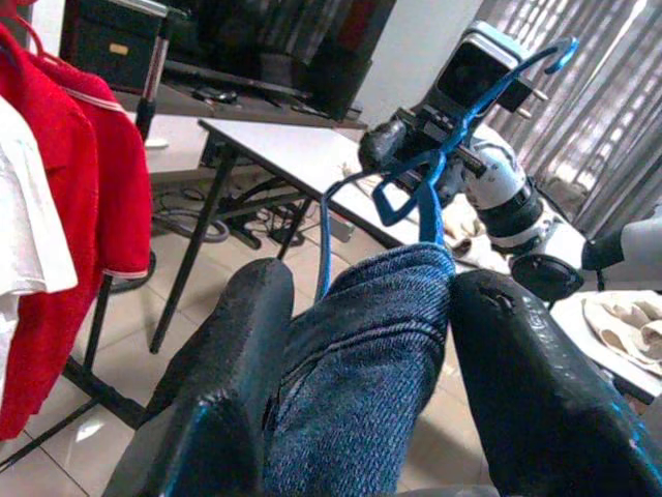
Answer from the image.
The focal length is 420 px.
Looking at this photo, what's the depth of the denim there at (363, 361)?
It's 3.5 inches away.

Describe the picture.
A black gripper holds folded dark blue denim with a blue hanger sticking out of it, in a tiled room with red and white clothes hanging on the left, a white table, and another robot arm on the right in front of grey curtains.

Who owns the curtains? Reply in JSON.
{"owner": null, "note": "can't tell from the photo"}

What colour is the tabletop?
White

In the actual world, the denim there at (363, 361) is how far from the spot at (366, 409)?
Best guess: 0.4 inches.

